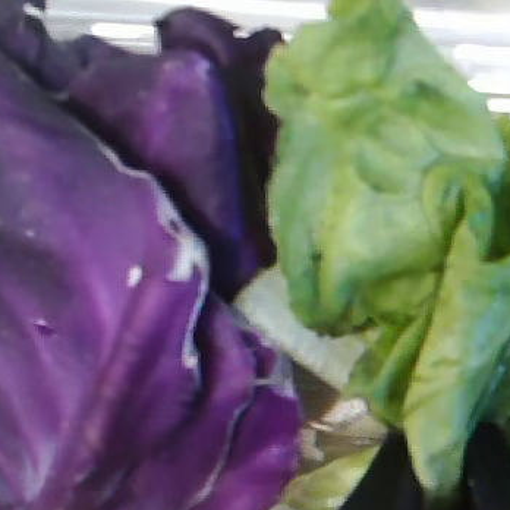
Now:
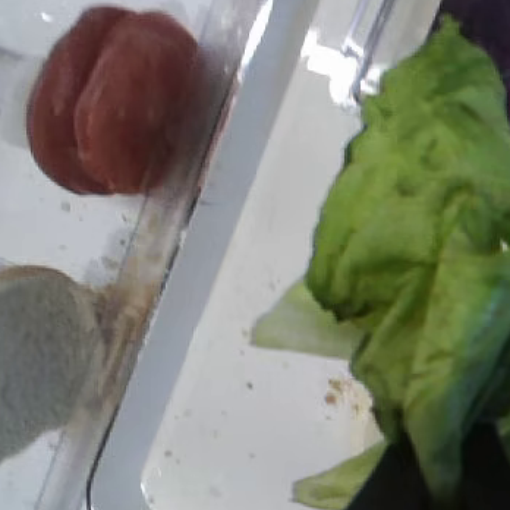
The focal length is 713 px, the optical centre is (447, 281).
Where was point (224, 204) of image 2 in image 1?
out of view
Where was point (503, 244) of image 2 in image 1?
moved
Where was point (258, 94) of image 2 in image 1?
out of view
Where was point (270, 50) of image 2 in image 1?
out of view
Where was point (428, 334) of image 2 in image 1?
moved
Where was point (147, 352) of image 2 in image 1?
out of view
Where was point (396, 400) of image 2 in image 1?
moved
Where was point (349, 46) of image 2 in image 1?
out of view
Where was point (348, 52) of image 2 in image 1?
out of view
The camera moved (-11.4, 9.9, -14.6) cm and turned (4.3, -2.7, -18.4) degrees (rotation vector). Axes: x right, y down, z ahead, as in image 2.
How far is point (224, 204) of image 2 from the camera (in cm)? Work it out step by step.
In image 1: out of view, so can't triangulate
Depth by eye ≈ 32.2 cm
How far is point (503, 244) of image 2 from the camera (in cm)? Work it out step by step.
In image 1: it moved, so can't triangulate
Depth by eye ≈ 11.0 cm
